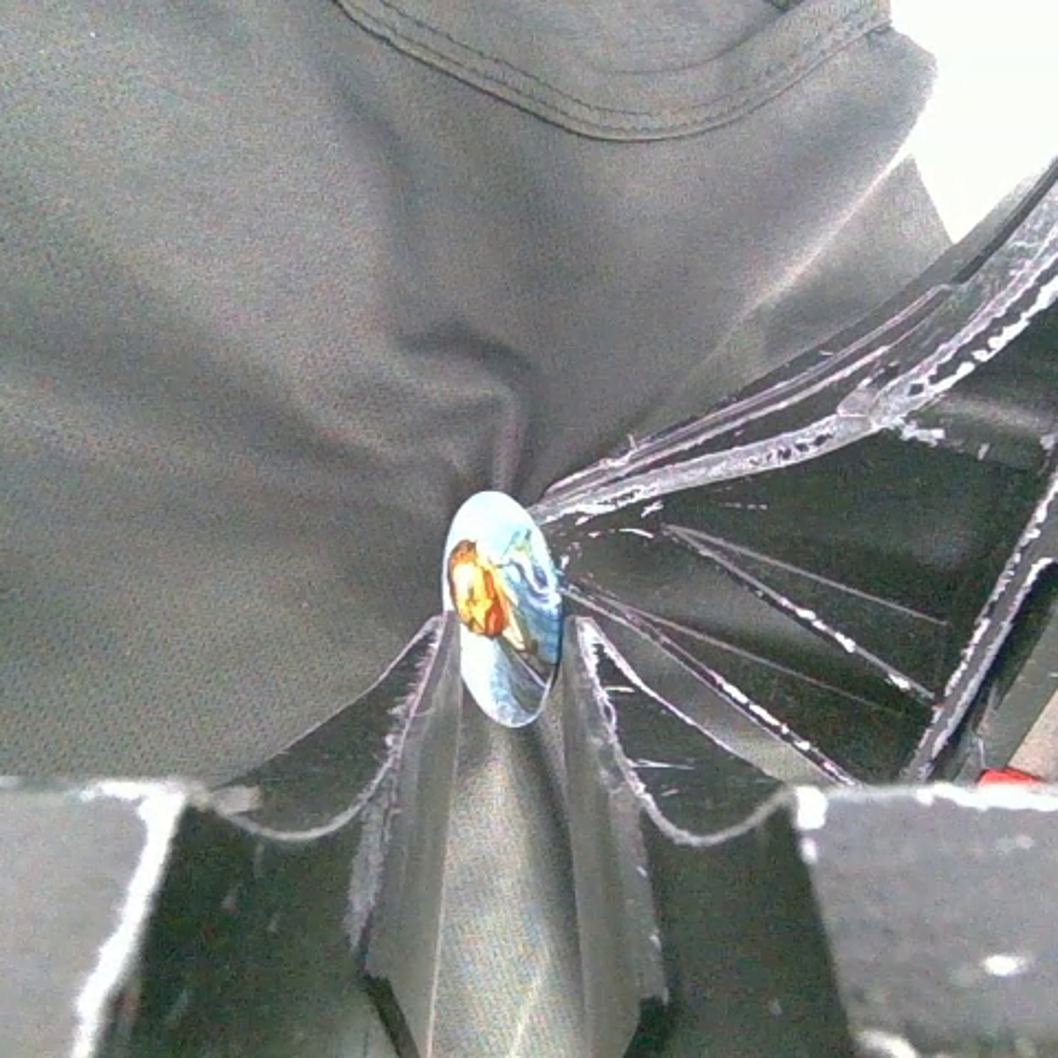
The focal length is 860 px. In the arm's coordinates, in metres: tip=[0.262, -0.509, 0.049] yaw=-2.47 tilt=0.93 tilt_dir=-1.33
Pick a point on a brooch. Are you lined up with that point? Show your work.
Brooch: at (503, 578)
Going straight down, the gripper lands at: (497, 634)
Error right in the image ≈ 0.001 m
Error up in the image ≈ 0.009 m
Image right, in the arm's axes = (cos(yaw), sin(yaw)) = (cos(-2.47), sin(-2.47)) = (-0.783, -0.622)
Image up, in the arm's axes = (-sin(yaw), cos(yaw)) = (0.622, -0.783)
Move = error right · image right + error up · image up = 0.001 · (-0.783, -0.622) + 0.009 · (0.622, -0.783) = (0.005, -0.008) m
Goal = tip + move = (0.262, -0.509) + (0.005, -0.008) = (0.267, -0.517) m
Length of the move = √(0.005² + (-0.008)²) = 0.009 m
Lined up (within 0.02 m)? 0.009 < 0.02, so yes
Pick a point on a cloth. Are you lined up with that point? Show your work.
Cloth: at (135, 331)
Going straight down, the gripper lands at: (497, 634)
Error right in the image ≈ -0.055 m
Error up in the image ≈ 0.053 m
Image right, in the arm's axes = (cos(yaw), sin(yaw)) = (cos(-2.47), sin(-2.47)) = (-0.783, -0.622)
Image up, in the arm's axes = (-sin(yaw), cos(yaw)) = (0.622, -0.783)
Move = error right · image right + error up · image up = -0.055 · (-0.783, -0.622) + 0.053 · (0.622, -0.783) = (0.076, -0.007) m
Goal = tip + move = (0.262, -0.509) + (0.076, -0.007) = (0.338, -0.516) m
Length of the move = √(0.076² + (-0.007)²) = 0.076 m
Lined up (within 0.02 m)? 0.076 ≥ 0.02, so no
